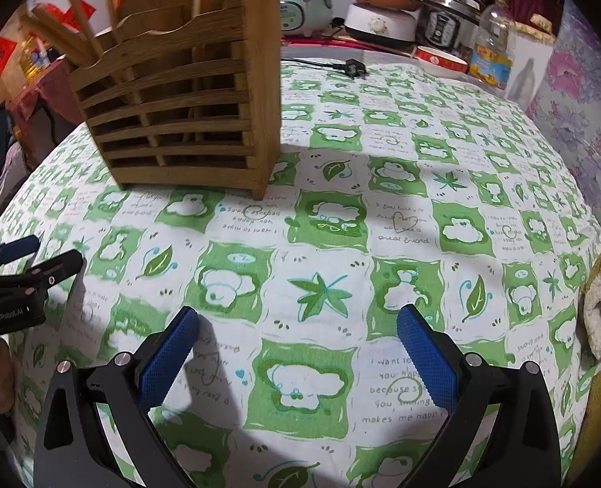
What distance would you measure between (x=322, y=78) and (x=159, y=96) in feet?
0.882

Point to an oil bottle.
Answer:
(492, 46)

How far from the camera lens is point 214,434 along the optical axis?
0.078m

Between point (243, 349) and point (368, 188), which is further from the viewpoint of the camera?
point (368, 188)

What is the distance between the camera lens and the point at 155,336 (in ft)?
0.256

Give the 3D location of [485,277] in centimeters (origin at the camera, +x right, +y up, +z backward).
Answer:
(11.3, -2.1, -11.5)

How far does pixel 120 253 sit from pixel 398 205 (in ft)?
0.618

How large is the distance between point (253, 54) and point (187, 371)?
15.3 cm

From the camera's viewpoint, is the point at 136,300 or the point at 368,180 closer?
the point at 136,300

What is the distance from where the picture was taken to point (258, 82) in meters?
0.104

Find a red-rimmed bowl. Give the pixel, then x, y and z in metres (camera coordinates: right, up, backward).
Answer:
(441,60), at (0.293, 0.376, -0.327)

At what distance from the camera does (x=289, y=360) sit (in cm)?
9.9

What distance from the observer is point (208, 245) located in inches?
5.32

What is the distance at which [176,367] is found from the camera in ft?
0.260

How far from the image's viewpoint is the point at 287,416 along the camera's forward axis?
0.085m

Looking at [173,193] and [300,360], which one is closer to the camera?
[300,360]

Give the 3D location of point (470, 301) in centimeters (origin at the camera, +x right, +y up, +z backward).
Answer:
(9.4, -3.2, -10.8)

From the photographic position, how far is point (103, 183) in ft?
0.571

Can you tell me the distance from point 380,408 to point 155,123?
194mm
